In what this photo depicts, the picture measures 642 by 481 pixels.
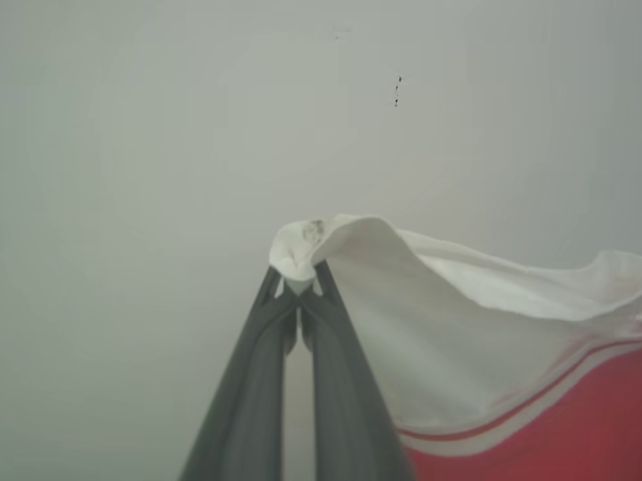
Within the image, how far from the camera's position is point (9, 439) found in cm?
41.4

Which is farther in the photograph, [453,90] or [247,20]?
[453,90]

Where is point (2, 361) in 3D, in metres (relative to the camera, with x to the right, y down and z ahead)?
(-0.407, 0.156, 0.391)

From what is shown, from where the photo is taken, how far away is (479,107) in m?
0.43

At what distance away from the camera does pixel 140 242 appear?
1.280ft

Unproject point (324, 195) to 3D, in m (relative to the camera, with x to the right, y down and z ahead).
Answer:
(0.004, -0.058, 0.420)

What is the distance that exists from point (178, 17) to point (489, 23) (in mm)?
384

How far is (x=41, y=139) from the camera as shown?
34.9 centimetres

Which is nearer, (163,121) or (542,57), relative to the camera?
(163,121)

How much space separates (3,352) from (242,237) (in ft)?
1.11

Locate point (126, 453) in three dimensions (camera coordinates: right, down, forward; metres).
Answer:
(-0.264, 0.290, 0.432)

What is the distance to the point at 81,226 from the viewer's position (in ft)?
1.23

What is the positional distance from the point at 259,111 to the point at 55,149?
238 millimetres

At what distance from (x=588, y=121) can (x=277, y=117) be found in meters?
0.44

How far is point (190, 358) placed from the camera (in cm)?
42.6

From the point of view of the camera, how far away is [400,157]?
42.8 cm

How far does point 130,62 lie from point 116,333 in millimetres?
327

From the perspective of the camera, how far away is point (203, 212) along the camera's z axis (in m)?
0.40

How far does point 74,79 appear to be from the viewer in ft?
1.13

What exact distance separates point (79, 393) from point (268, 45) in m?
0.50

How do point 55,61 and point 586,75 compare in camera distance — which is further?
point 586,75
